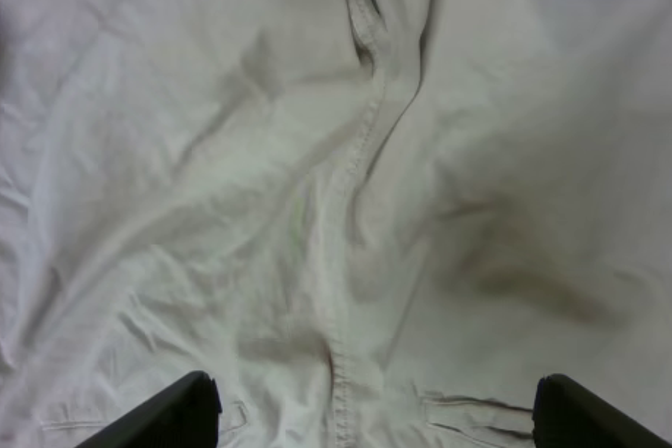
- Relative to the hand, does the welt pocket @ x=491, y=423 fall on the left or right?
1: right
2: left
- 1
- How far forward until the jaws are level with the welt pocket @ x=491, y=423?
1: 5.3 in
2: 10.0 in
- 1
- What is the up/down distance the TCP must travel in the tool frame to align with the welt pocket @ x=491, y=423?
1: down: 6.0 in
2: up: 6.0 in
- 1
